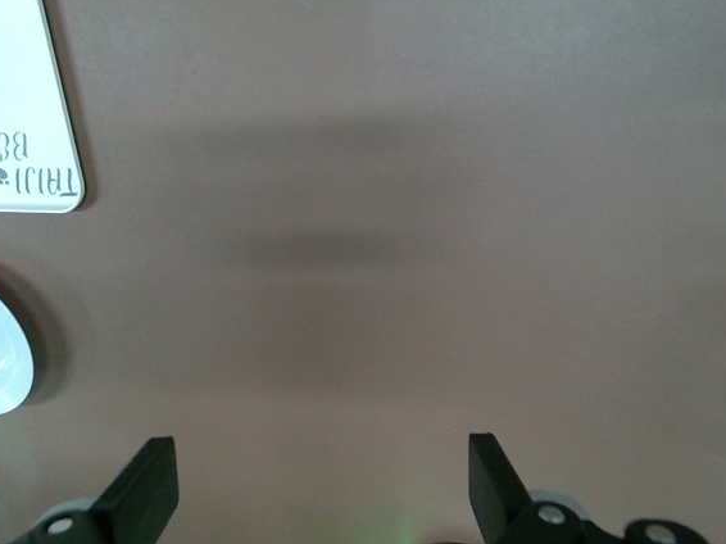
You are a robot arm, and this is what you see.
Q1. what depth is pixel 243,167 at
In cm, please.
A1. 48.8cm

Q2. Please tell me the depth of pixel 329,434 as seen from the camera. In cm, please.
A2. 59.7cm

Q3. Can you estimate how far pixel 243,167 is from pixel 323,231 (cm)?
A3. 10.2cm

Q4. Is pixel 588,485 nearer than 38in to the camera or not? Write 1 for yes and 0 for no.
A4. 1

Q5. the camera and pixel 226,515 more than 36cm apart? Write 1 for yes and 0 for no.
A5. 1

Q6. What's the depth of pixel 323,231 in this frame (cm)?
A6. 49.9cm

